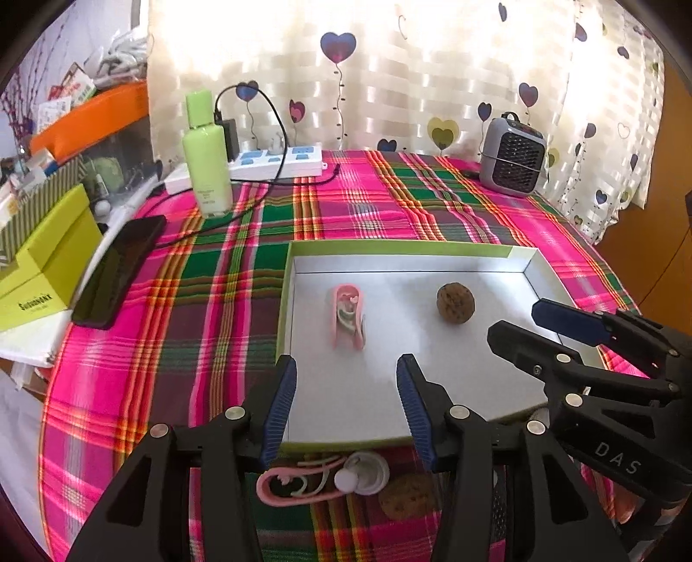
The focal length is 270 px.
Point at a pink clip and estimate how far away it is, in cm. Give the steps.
Location: (347, 319)
Opposite edges: (332, 318), (361, 316)
Span in the image = sqrt((361 - 332)**2 + (318 - 316)**2) = 29 px
Physical span ~ 1.9 cm
Distance = focal length * physical span / span in the image = 270 * 1.9 / 29 = 17.7 cm
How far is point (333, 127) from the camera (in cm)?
44.0
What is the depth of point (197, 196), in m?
0.26
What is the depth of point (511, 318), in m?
0.20
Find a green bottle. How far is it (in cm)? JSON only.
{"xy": [203, 143], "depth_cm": 21.5}
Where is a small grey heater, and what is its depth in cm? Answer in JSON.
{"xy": [513, 154], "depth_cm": 32.3}
